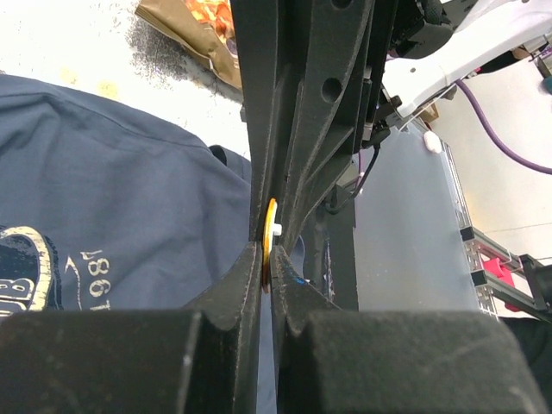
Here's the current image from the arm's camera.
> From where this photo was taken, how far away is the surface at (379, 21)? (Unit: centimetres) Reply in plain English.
About 15.3 cm from the camera.
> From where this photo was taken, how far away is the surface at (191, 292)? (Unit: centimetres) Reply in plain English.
About 31.7 cm from the camera.
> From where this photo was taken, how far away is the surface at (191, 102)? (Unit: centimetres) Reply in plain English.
About 42.2 cm from the camera.
